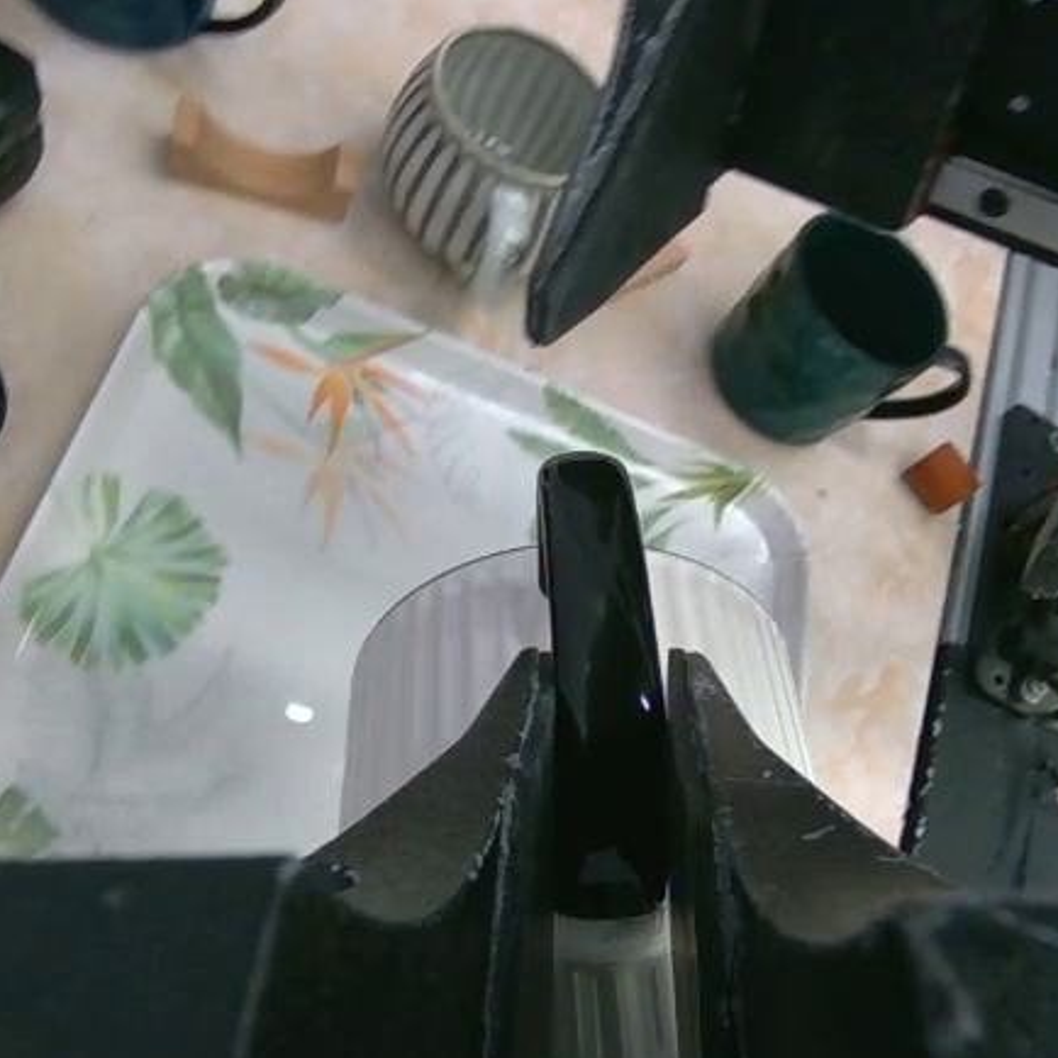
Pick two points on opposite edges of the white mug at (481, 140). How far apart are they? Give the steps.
True size ≈ 10.8 cm
Edges: (430, 252), (530, 35)
Size in pixels = √((530 - 430)² + (252 - 35)²) = 239 px
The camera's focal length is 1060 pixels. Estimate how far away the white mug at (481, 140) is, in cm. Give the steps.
Depth = focal length × true size / size in pixels = 1060 × 10.8 / 239 = 47.9 cm
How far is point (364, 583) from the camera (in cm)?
40.7
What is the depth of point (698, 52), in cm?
17.3
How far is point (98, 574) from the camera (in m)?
0.365
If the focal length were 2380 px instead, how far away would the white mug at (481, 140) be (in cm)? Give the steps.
Depth = focal length × true size / size in pixels = 2380 × 10.8 / 239 = 107.5 cm
